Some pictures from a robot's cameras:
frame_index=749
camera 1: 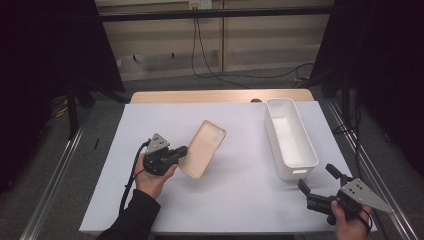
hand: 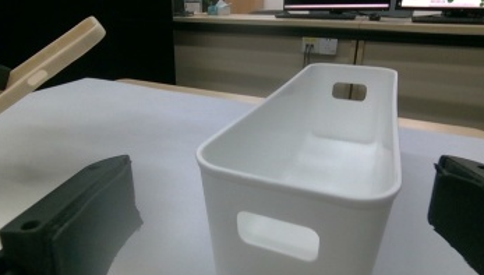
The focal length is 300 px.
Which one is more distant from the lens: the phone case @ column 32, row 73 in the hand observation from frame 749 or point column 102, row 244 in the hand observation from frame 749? phone case @ column 32, row 73 in the hand observation from frame 749
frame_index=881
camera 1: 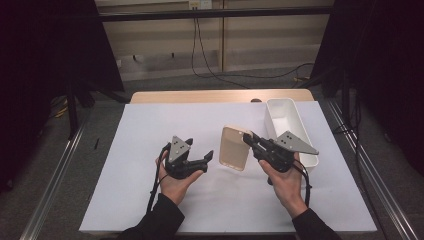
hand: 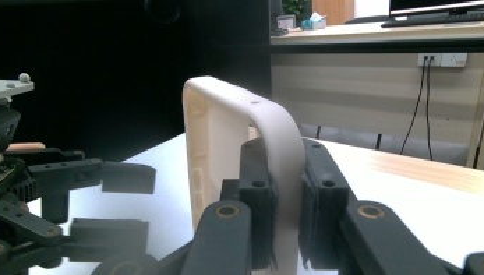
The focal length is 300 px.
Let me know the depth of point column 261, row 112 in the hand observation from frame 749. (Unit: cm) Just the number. 23
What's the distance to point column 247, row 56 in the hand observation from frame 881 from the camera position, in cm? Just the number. 141
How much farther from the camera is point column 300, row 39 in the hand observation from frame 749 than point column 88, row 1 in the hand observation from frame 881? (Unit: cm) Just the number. 31
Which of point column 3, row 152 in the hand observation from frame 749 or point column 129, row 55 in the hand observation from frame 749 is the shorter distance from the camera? point column 3, row 152 in the hand observation from frame 749
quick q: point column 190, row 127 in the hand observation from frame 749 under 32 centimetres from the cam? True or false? False
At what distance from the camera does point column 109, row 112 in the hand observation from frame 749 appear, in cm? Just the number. 50
